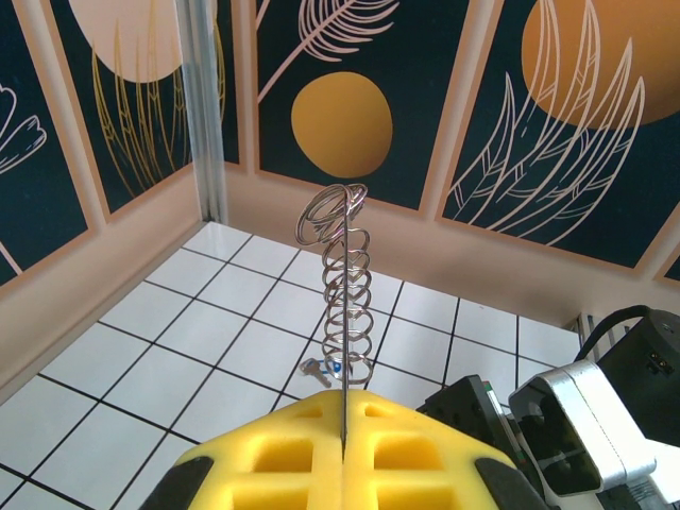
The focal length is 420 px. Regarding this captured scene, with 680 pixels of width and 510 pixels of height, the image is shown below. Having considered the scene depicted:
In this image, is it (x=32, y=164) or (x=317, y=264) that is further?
(x=317, y=264)

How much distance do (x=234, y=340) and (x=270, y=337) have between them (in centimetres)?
5.2

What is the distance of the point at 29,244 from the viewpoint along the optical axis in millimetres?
519

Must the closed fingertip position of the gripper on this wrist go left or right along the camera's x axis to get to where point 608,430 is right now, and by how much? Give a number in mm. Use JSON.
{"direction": "right", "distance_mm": 97}

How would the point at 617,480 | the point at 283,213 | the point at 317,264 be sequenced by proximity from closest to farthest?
the point at 617,480 → the point at 317,264 → the point at 283,213

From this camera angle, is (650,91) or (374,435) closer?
(374,435)

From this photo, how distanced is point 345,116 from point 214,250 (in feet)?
1.093

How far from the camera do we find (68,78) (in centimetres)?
50.8

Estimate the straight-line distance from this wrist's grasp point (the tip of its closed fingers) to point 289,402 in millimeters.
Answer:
479

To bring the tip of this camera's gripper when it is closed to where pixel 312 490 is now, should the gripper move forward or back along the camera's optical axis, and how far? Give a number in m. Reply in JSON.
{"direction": "back", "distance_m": 0.037}

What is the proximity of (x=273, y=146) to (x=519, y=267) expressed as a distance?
48.5cm

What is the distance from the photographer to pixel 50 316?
577 mm

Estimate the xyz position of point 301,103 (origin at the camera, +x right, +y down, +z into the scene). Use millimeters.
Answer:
(-61, -256, 699)

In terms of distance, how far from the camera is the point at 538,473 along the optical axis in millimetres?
181

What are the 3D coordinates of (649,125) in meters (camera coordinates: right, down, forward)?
(0.410, -0.173, 0.547)

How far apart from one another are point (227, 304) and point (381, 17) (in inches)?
18.91

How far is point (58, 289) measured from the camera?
57.9cm

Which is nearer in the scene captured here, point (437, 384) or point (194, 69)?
point (437, 384)

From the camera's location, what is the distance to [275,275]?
73.2cm

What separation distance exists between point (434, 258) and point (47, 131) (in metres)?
0.615

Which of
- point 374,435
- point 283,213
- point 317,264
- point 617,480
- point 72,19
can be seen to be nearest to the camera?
point 374,435

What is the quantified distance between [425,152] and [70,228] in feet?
1.750

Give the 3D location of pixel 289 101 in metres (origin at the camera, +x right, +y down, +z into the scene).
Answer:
(-0.081, -0.262, 0.705)

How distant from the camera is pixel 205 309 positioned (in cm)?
65.3

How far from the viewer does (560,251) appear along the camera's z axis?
68.4 cm

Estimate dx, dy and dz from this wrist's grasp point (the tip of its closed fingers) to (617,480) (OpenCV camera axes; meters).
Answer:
(0.095, 0.043, 0.050)

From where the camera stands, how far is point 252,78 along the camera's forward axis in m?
0.702
